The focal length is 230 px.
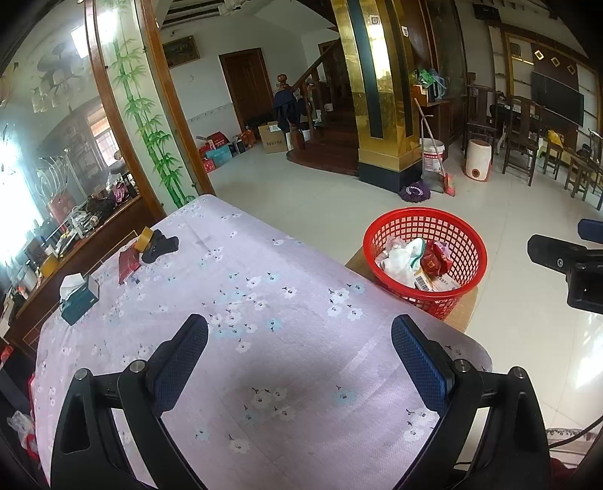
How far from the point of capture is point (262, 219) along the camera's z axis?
79.48 inches

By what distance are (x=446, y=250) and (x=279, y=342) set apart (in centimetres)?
32.5

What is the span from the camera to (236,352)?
291 mm

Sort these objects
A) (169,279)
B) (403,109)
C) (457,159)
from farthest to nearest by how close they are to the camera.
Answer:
1. (457,159)
2. (403,109)
3. (169,279)

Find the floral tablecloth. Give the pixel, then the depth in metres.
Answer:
[225,286], 0.396 metres

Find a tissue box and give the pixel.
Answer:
(78, 297)

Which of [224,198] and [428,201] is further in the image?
[224,198]

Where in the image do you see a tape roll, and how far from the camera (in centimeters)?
(145,239), 55.6 centimeters

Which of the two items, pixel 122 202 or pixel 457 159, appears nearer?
pixel 122 202

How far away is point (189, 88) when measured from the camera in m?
3.142

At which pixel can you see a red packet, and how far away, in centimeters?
[127,264], 51.2 centimeters

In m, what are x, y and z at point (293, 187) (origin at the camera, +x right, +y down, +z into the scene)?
(-0.076, -0.664, 2.384)

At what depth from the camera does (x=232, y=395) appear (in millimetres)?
244

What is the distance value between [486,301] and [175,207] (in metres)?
1.737

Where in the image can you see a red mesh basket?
[457,230]

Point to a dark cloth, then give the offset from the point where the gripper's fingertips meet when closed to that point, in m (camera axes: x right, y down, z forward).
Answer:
[162, 247], offset (-0.358, -0.043, 0.398)

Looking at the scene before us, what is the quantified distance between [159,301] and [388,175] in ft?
6.511

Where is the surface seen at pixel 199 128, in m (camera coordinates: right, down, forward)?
(-1.912, -2.304, 3.652)

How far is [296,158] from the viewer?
2.929 meters

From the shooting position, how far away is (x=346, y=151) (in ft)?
7.984

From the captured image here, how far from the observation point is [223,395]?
24.5 cm

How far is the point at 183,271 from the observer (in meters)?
0.457

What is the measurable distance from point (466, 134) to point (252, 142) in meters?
3.733
